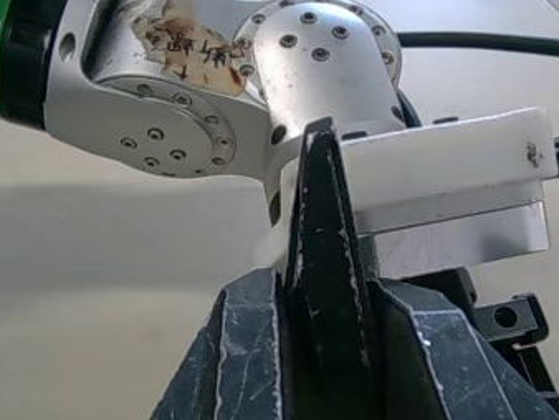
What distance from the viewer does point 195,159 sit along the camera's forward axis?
22.3cm

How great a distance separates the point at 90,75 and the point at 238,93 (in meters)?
0.048

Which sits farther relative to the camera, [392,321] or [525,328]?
[525,328]

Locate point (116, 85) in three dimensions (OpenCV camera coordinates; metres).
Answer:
(-0.051, -0.039, 0.207)

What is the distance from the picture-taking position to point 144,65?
20.9 cm

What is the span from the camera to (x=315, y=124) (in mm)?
101

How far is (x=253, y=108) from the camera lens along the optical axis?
8.25 inches

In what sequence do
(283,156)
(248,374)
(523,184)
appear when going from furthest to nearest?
(283,156) > (523,184) > (248,374)

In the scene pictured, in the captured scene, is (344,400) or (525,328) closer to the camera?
(344,400)

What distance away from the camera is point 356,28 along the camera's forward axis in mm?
225

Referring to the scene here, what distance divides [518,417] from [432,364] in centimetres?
1.0

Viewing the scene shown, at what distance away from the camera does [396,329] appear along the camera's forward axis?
3.15 inches

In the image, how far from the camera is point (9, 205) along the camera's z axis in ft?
0.910

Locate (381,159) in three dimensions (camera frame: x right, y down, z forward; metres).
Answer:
(0.019, -0.009, 0.117)

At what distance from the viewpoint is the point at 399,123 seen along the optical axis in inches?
8.12

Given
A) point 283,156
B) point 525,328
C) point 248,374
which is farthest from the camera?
point 283,156

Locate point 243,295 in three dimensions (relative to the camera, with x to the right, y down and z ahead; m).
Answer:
(-0.004, 0.011, 0.083)

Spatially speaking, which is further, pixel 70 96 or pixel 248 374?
pixel 70 96

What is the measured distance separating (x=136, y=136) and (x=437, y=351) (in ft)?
0.543

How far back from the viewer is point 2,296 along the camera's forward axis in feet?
0.773

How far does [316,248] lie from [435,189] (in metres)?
0.038

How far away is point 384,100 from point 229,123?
51mm

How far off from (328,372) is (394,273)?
39mm
